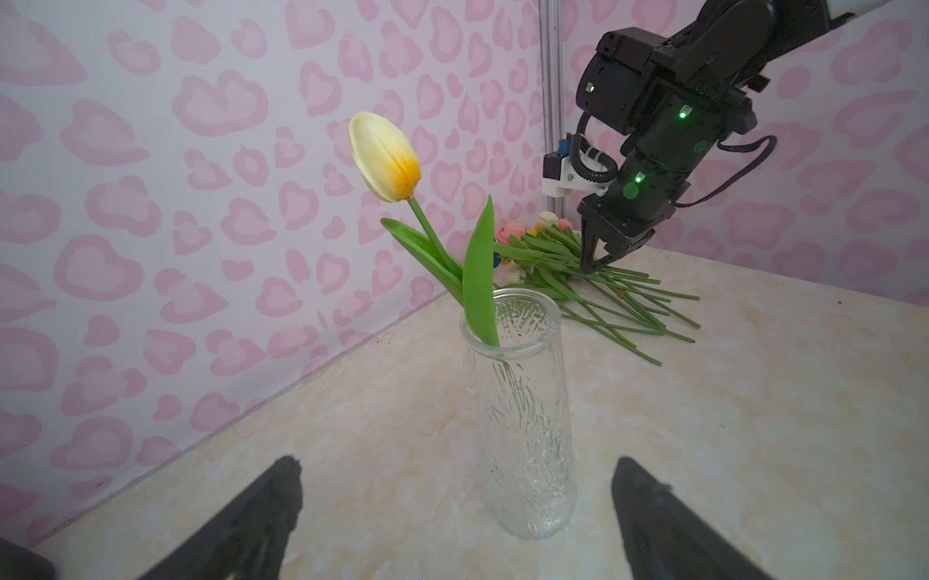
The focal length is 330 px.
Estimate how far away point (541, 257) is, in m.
0.56
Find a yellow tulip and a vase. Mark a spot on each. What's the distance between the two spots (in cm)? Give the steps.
Yellow tulip: at (385, 158), depth ≈ 16.6 cm
Vase: at (517, 371), depth ≈ 20.1 cm
Gap across the image ≈ 13.3 cm
Depth gap = 20.1 - 16.6 = 3.5 cm
Total distance = √(gap across the image² + depth gap²) = √(13.3² + 3.5²) = 13.8 cm
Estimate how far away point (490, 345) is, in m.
0.22
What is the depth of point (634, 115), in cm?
29.6
